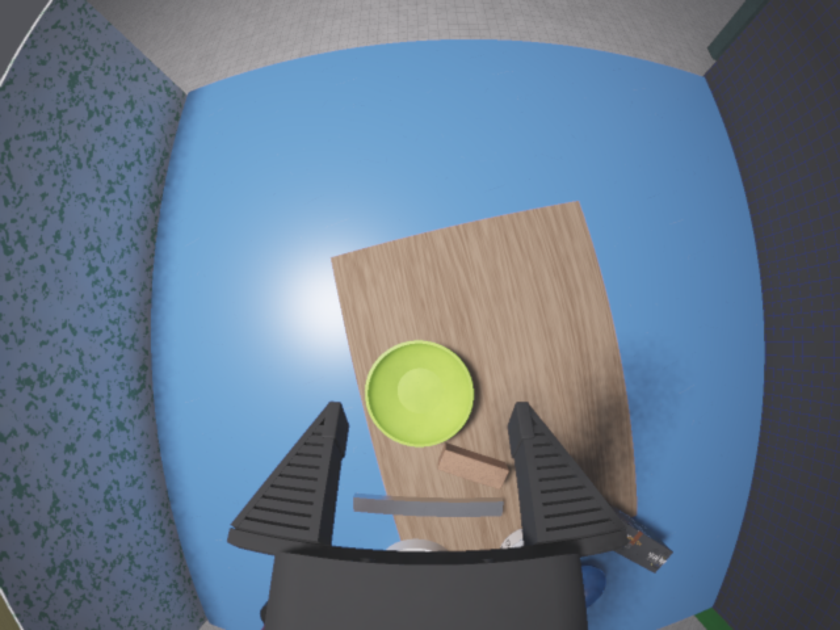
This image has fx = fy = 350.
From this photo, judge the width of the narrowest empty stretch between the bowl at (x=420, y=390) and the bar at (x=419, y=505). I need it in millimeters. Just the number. 83
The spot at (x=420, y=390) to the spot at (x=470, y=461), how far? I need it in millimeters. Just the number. 103
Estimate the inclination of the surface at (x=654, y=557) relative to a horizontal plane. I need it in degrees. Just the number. 0
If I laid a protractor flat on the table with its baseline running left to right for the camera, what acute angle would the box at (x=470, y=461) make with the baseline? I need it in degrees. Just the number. 20
